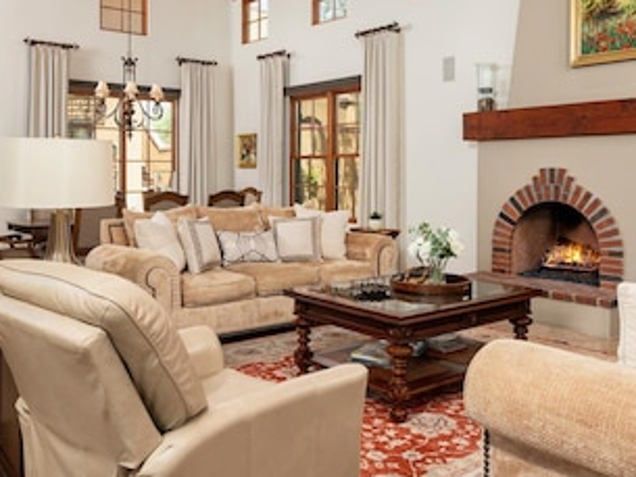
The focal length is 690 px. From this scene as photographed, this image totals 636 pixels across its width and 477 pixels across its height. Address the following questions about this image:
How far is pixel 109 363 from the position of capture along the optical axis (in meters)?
1.53

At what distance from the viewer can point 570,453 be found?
1.84 metres

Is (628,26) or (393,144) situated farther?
(393,144)

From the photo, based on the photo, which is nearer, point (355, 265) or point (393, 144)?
point (355, 265)

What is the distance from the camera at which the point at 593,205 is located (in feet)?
17.4

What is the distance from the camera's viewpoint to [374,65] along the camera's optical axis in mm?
7084

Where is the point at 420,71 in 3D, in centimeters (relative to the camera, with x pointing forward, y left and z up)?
(675, -101, 166)

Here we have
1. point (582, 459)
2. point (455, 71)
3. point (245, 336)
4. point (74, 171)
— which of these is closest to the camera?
point (582, 459)

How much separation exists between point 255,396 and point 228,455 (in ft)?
0.51

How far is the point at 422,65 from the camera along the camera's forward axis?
22.1 feet

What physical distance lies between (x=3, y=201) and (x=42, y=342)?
1.21 metres

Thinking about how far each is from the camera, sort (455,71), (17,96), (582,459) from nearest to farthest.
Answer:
(582,459)
(455,71)
(17,96)

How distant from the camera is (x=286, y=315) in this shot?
505 centimetres

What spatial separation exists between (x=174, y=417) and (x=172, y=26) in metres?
7.91

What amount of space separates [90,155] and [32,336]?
49.8 inches

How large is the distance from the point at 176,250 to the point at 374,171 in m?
2.93

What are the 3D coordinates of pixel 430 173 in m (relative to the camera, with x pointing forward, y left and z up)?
(6.73, -1.09, 0.64)

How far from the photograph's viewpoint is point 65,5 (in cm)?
790

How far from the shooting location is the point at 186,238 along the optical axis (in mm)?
4864

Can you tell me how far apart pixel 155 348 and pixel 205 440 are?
256 millimetres

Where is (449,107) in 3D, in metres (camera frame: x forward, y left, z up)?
(6.51, -1.24, 1.25)

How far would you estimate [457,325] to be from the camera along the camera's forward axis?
355cm

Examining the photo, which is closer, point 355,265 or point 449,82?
point 355,265
